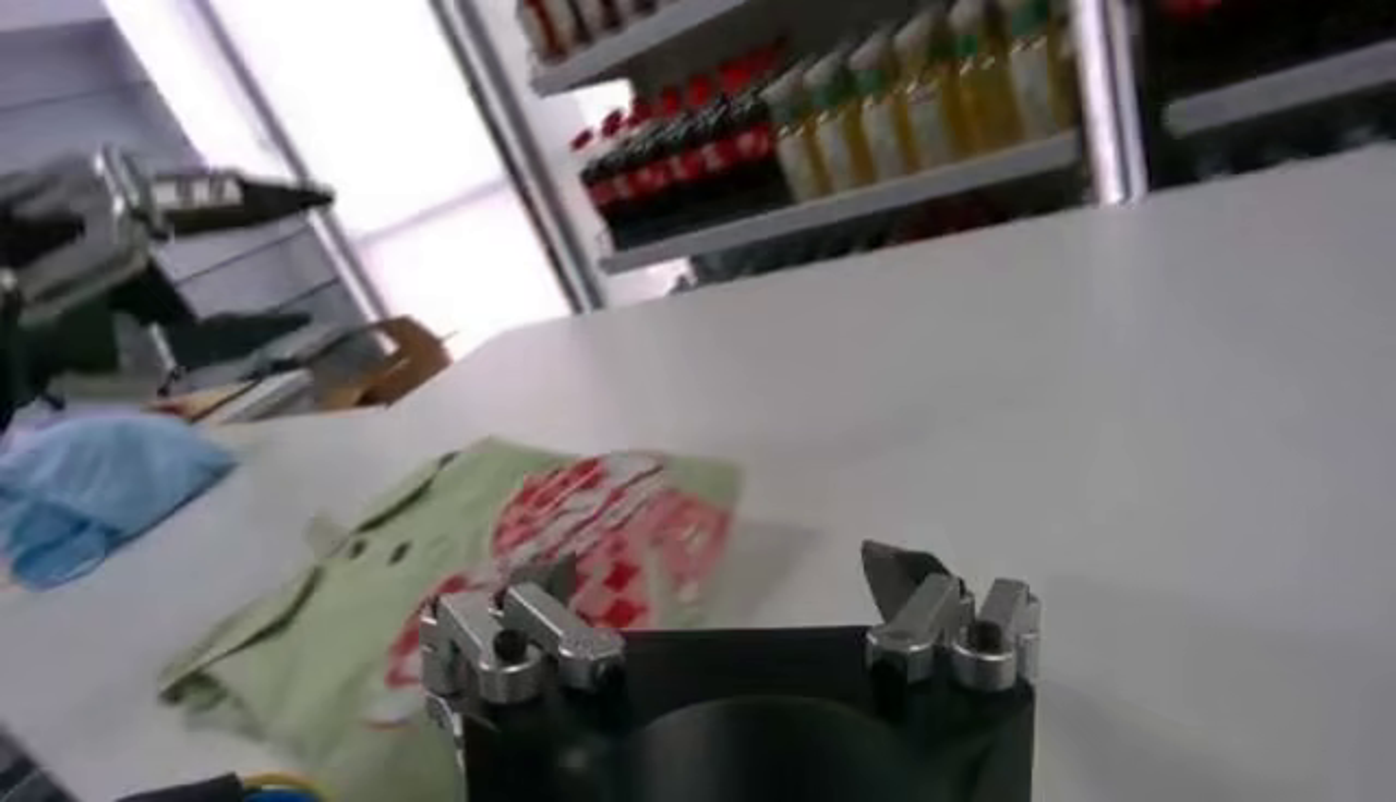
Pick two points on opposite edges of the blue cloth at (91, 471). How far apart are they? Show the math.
True size ≈ 14.8 cm
Edge pixels: (59, 426), (136, 535)
Size in pixels = √((136 − 59)² + (535 − 426)²) = 133 px
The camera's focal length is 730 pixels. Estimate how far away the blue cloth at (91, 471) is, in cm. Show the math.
Distance from the camera = focal length × true size / size in pixels = 730 × 14.8 / 133 = 81.2 cm
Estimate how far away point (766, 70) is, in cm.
123.8
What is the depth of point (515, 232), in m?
2.504
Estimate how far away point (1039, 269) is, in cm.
48.6
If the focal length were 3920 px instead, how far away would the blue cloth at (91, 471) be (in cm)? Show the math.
Distance from the camera = focal length × true size / size in pixels = 3920 × 14.8 / 133 = 436.2 cm
